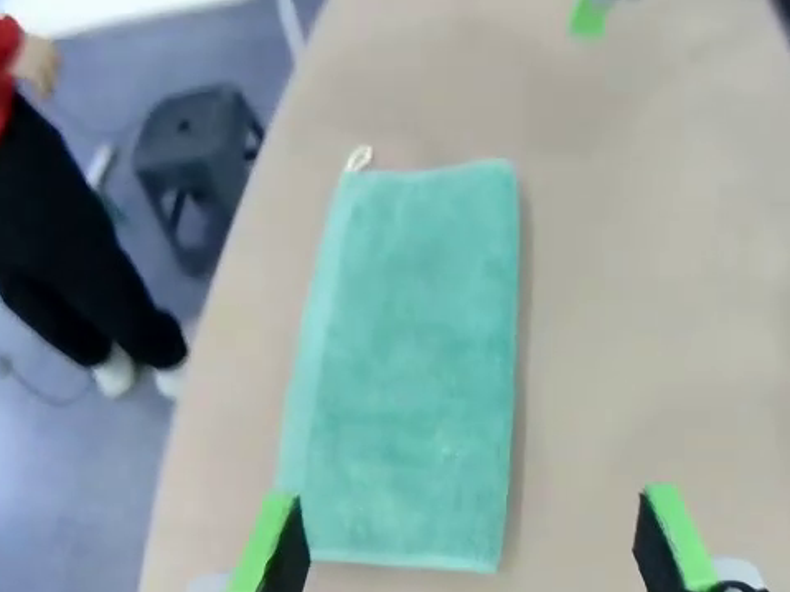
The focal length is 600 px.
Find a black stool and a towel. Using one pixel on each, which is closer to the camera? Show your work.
Black stool: at (202, 150), depth ≈ 122.0 cm
Towel: at (409, 363), depth ≈ 46.7 cm
Compare the depths: 46.7 < 122.0
Closer: towel
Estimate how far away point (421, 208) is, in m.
0.528
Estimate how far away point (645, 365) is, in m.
0.458
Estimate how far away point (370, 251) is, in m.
0.512
